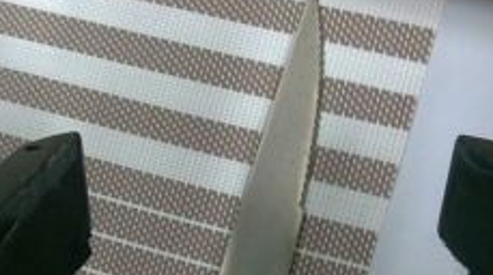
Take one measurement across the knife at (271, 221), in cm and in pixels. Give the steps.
True size ≈ 2.1 cm
Endpoints: (239, 211), (300, 230)
Size in pixels = √((300 - 239)² + (230 - 211)²) = 64 px
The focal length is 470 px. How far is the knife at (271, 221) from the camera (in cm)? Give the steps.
Depth = focal length · true size / size in pixels = 470 · 2.1 / 64 = 15.4 cm
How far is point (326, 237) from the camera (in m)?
0.155
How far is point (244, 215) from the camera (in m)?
0.157
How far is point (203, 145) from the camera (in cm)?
15.9
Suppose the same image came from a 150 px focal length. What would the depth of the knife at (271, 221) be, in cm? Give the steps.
Depth = focal length · true size / size in pixels = 150 · 2.1 / 64 = 4.9 cm
